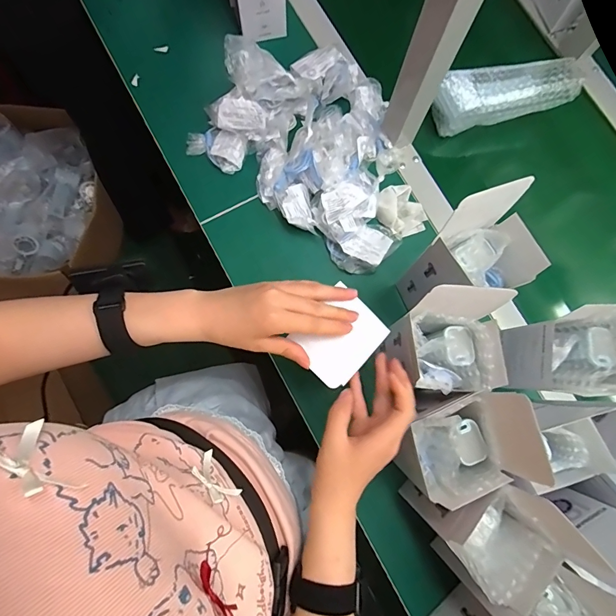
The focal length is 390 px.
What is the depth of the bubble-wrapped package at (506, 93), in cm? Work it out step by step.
Edge pixels: (431, 111), (580, 69)
True span ≈ 22.8 cm
Apparent span = √((580 - 431)² + (111 - 69)²) = 155 px
Depth = focal length · true span / apparent span = 390 · 22.8 / 155 = 57.4 cm
